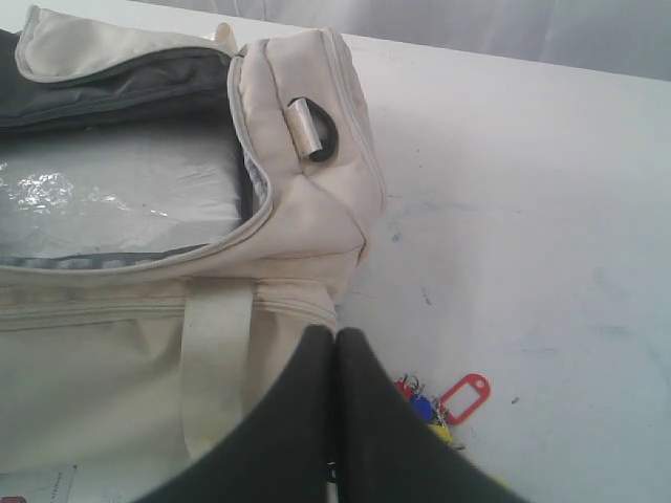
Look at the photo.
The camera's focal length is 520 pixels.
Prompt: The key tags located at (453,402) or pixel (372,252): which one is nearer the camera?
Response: The key tags located at (453,402)

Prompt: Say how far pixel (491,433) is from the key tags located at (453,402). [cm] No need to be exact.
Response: Around 3 centimetres

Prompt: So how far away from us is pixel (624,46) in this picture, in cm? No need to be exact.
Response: Around 69 centimetres

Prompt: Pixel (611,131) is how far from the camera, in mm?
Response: Around 574 millimetres

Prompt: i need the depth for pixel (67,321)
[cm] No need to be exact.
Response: Around 31 centimetres

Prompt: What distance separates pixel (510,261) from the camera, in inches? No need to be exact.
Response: Around 19 inches

